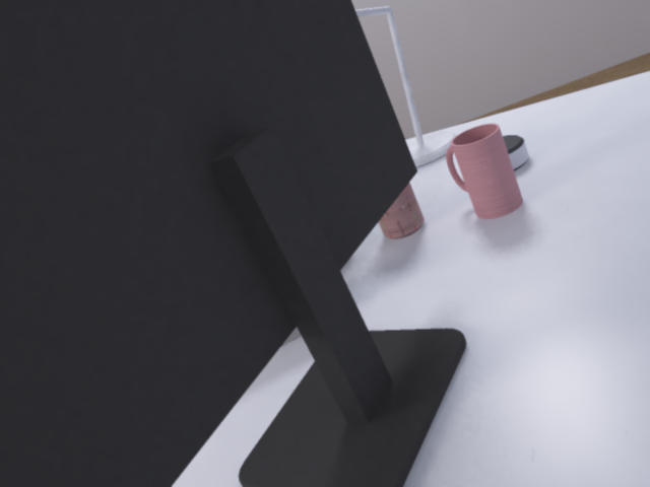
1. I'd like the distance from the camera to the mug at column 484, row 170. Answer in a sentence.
In this image, the depth of the mug at column 484, row 170 is roughly 0.79 m.
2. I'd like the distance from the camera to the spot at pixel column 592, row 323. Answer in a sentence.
In this image, the depth of the spot at pixel column 592, row 323 is roughly 0.56 m.
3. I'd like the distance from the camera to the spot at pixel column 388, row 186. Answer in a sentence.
In this image, the depth of the spot at pixel column 388, row 186 is roughly 0.68 m.
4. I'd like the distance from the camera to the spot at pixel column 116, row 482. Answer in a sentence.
In this image, the depth of the spot at pixel column 116, row 482 is roughly 0.38 m.
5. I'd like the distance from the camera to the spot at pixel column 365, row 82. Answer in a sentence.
In this image, the depth of the spot at pixel column 365, row 82 is roughly 0.66 m.
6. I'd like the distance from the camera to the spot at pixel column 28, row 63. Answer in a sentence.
In this image, the depth of the spot at pixel column 28, row 63 is roughly 0.36 m.
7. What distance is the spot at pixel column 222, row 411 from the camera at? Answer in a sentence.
The estimated depth of the spot at pixel column 222, row 411 from the camera is 0.45 m.
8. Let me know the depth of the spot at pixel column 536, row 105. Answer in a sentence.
Relative to the camera, the spot at pixel column 536, row 105 sits at a depth of 1.15 m.
